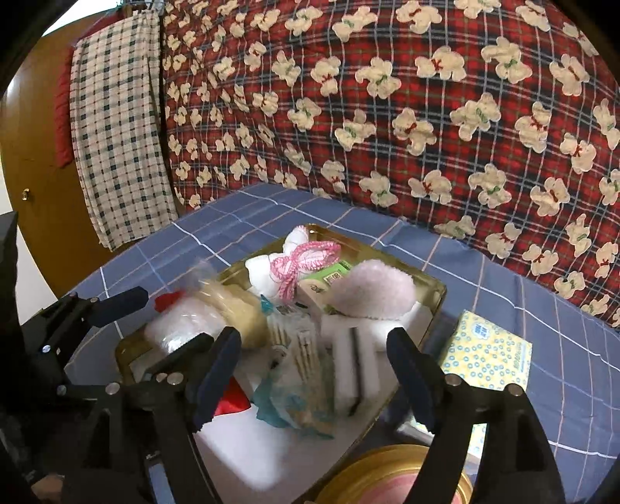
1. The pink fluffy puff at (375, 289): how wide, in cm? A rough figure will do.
7 cm
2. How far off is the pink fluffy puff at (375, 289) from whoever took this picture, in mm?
184 mm
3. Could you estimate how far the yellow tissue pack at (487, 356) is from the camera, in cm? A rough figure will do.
15 cm
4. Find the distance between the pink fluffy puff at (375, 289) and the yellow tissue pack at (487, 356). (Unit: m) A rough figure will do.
0.12 m
